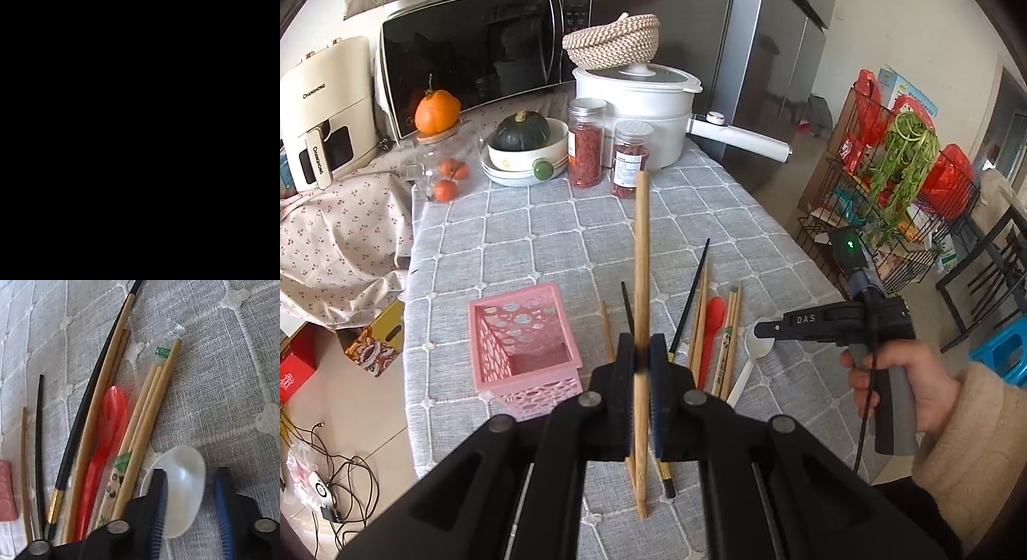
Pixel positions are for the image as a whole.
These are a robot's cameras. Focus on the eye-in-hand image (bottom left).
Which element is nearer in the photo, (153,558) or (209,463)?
(153,558)

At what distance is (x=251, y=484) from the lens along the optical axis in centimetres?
11.0

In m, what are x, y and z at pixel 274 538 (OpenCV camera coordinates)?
(0.038, 0.036, 0.066)

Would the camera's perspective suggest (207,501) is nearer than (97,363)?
Yes

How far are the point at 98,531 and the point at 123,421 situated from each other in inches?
3.44

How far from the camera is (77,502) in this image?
0.571 feet

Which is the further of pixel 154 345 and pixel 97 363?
pixel 97 363

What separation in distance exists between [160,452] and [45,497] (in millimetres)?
127

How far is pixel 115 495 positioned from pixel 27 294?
0.297 meters

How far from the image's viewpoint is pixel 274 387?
0.109 m

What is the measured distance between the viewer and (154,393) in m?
0.145

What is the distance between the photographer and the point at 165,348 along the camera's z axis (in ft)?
0.478

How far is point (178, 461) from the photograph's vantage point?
0.124m

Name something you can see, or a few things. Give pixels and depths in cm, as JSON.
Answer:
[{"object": "red spoon", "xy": [104, 433], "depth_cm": 16.5}, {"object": "white plastic spoon", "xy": [184, 489], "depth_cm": 11.9}]

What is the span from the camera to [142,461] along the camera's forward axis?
0.491ft

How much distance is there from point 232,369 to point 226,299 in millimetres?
43

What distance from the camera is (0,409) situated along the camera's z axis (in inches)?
11.76

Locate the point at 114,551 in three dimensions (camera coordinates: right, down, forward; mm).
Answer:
(-9, 39, 74)
